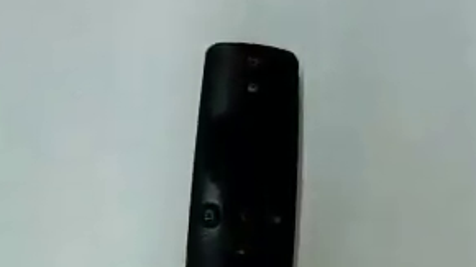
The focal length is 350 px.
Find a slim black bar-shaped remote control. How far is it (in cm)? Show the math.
Location: (245, 161)
Edge pixels: (187, 238), (294, 245)
Size in pixels = √((294 - 187)² + (245 - 238)²) = 107 px
True size ≈ 3.7 cm
Depth = focal length · true size / size in pixels = 350 · 3.7 / 107 = 12.1 cm
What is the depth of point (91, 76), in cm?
13.9
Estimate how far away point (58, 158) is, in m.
0.133
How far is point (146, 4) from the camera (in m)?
0.146
